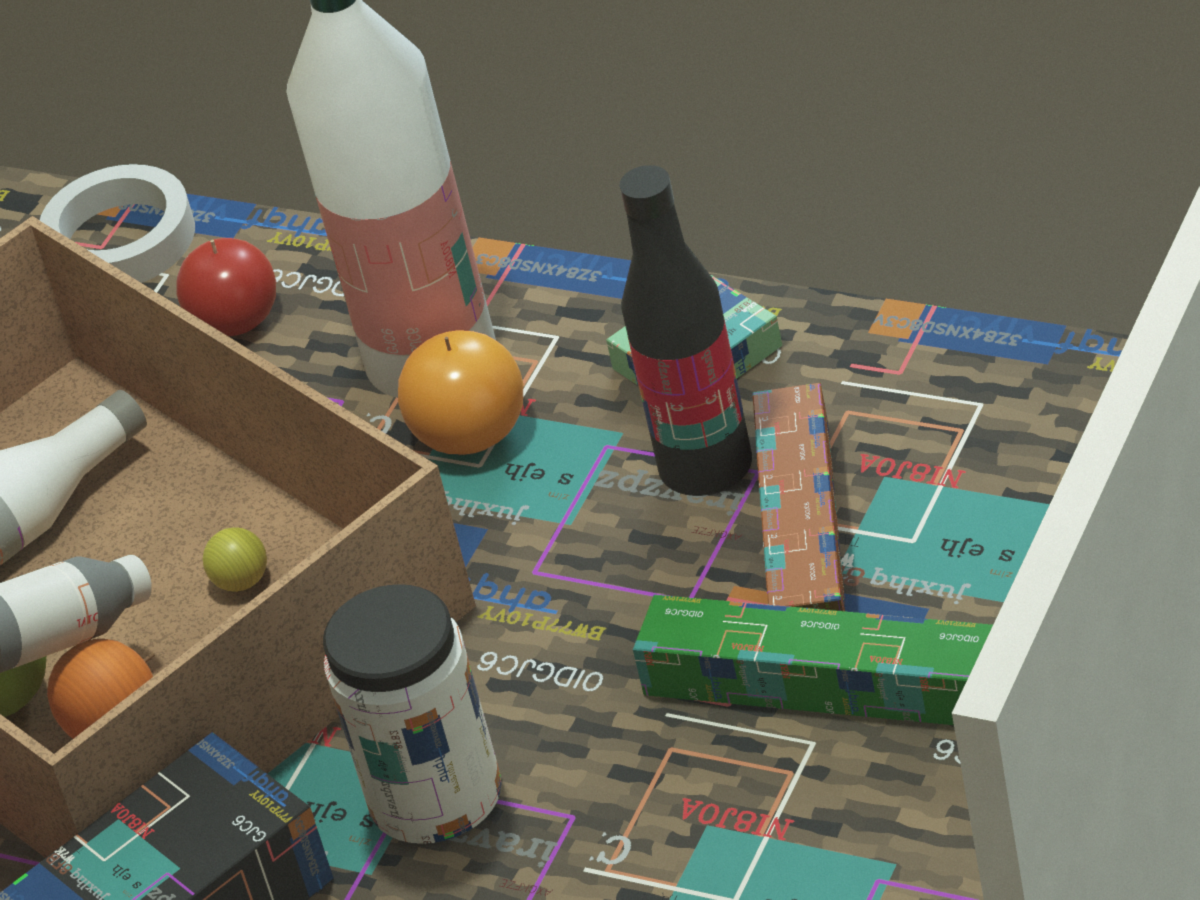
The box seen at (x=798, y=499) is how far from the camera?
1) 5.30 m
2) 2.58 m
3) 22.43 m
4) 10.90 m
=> 2
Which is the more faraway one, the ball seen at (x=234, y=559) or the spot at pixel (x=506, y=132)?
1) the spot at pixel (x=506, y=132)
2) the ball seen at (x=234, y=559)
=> 1
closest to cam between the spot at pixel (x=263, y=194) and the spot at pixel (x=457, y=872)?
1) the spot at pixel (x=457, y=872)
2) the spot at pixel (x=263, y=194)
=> 1
